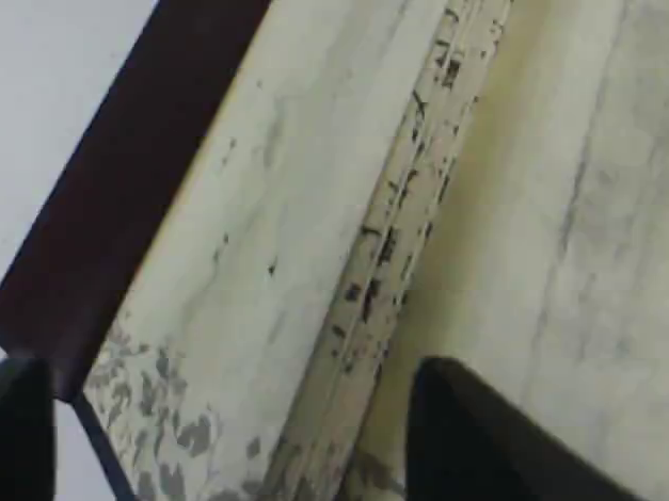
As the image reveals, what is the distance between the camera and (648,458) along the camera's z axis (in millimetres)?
161

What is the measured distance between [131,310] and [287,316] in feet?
0.135

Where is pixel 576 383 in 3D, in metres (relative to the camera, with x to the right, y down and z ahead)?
(0.039, 0.022, 0.166)

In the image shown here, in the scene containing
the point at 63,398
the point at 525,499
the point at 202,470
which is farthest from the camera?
the point at 63,398

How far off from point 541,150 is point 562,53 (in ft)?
0.059

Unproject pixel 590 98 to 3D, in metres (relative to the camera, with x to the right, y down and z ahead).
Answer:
(0.044, -0.026, 0.171)

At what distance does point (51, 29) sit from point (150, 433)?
0.105 metres

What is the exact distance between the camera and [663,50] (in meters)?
0.169

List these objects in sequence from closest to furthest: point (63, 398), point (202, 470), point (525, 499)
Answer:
point (525, 499), point (202, 470), point (63, 398)

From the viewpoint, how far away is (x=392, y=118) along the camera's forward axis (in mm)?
159

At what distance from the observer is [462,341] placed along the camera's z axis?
0.566 feet

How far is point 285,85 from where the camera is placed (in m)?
0.175

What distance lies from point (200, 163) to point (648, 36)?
82mm

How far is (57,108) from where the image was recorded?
0.213 metres

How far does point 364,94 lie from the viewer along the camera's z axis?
16.4cm

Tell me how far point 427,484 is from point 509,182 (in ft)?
0.249

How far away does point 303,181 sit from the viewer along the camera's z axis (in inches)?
6.51

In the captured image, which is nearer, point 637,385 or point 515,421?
point 515,421

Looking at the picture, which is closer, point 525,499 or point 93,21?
point 525,499

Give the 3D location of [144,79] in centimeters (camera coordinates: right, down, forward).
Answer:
(-3.9, -3.5, 19.3)

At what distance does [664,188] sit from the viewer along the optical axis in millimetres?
165

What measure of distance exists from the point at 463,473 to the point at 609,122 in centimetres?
9.0
